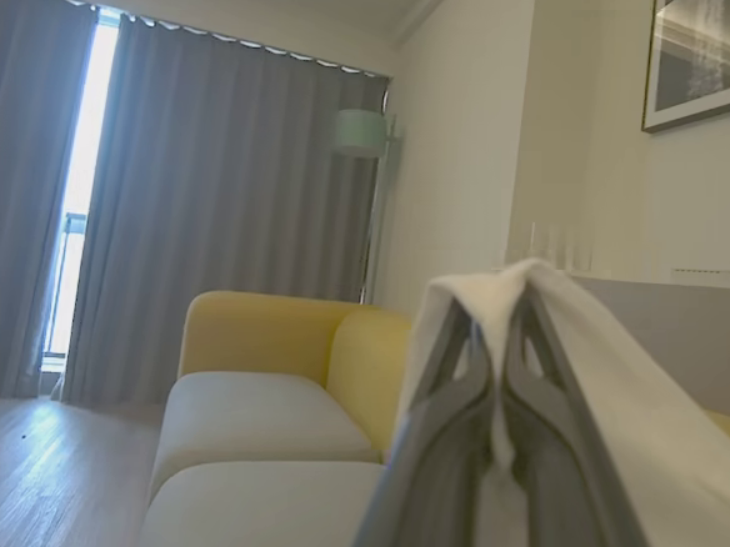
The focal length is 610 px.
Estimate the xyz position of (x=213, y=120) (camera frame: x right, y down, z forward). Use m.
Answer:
(-0.839, -0.872, 3.658)

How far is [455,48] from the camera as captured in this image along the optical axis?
2.711 m

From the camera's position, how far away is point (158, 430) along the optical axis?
9.955 feet

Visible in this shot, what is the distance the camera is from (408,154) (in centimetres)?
322.9

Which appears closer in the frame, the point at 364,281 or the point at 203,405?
the point at 203,405

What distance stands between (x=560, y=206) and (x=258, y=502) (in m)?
1.299

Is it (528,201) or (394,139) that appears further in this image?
(394,139)

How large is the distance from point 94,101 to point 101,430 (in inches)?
67.90

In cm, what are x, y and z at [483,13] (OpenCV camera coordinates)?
(48.1, -108.1, 244.4)

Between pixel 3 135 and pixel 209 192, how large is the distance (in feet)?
3.291

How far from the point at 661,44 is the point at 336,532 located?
155.4 centimetres

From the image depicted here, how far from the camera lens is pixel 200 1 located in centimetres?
357.7

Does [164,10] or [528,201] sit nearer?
[528,201]

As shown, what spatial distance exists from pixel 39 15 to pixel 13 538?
270.4 cm

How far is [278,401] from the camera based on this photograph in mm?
2198

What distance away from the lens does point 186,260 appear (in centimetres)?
363.7

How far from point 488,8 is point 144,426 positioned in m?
2.444

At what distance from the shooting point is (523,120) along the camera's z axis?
6.431 ft

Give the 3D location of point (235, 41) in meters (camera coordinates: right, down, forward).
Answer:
(-0.730, -1.340, 3.671)

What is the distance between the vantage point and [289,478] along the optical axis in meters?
1.409

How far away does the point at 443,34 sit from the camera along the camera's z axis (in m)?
2.929
